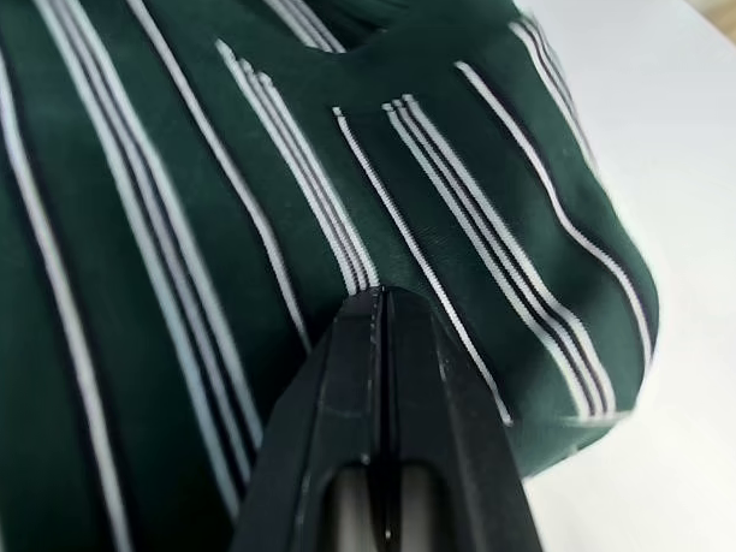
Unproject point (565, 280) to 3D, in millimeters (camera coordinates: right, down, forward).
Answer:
(58, 1, 107)

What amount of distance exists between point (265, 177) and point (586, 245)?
3.90 inches

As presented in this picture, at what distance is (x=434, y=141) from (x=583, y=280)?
0.065 meters

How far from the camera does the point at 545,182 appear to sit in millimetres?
120

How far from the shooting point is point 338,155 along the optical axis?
117 mm

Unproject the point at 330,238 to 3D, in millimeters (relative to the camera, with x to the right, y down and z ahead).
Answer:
(-11, -10, 104)

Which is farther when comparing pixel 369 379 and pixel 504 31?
pixel 504 31

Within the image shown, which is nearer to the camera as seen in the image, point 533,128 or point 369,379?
point 369,379

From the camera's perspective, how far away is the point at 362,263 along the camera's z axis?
0.103 meters

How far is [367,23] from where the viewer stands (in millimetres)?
147

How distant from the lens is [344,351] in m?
0.066

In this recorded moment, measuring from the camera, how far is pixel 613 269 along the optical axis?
111 millimetres

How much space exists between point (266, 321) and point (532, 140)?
105mm

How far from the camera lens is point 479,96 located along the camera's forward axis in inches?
5.07

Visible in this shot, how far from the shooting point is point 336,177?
0.113 meters

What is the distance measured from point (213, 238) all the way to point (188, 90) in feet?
0.165

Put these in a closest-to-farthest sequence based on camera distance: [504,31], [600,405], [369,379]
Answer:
[369,379] → [600,405] → [504,31]

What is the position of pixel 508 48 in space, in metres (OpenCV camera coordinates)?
(0.052, -0.084, 0.138)

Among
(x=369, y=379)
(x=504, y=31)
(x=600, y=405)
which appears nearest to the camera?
(x=369, y=379)

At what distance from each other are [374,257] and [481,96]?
7.2 cm

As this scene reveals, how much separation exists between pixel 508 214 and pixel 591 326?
4.0 cm

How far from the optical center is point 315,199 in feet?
0.354
